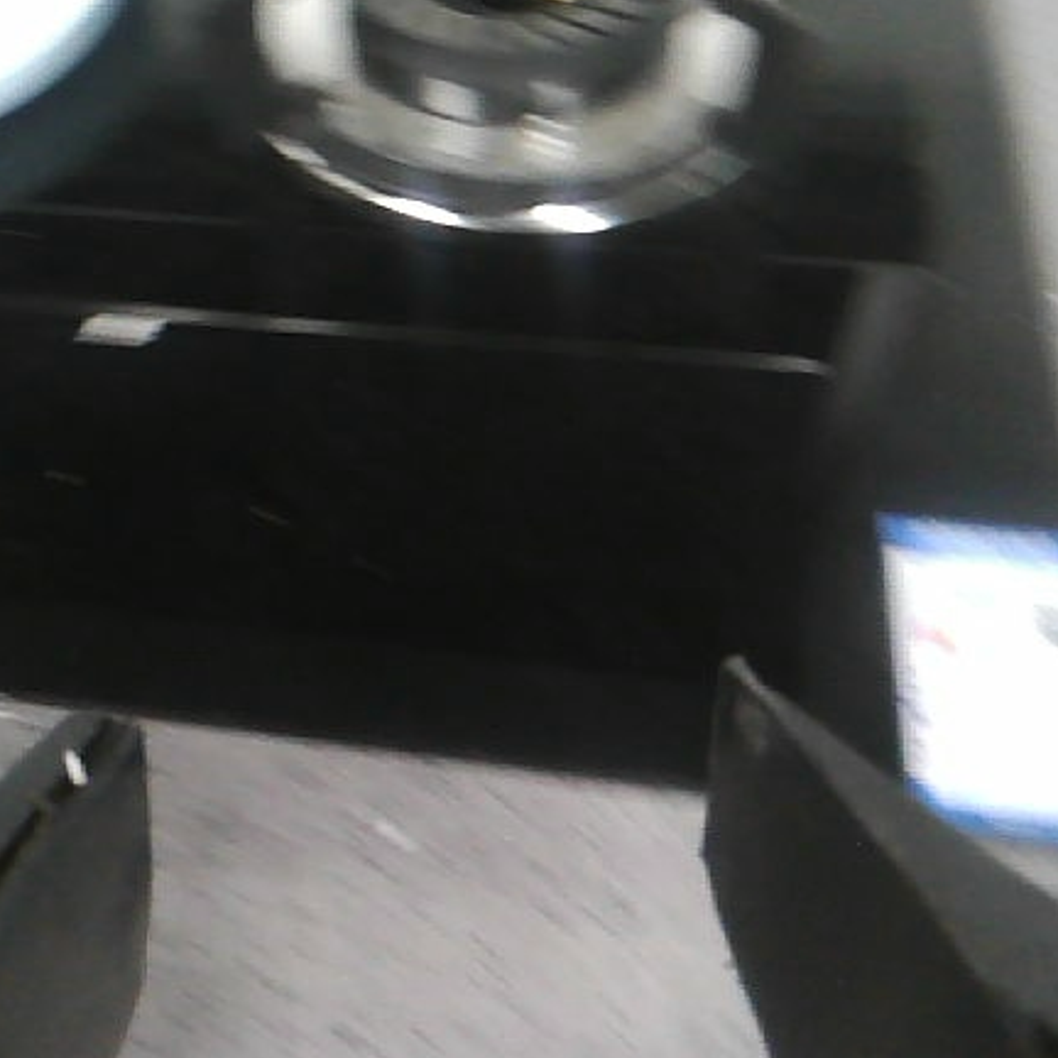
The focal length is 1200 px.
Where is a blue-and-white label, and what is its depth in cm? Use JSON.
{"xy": [1020, 674], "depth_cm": 26.6}
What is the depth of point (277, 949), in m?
0.252
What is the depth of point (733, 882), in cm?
10.8
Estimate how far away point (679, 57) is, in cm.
35.6
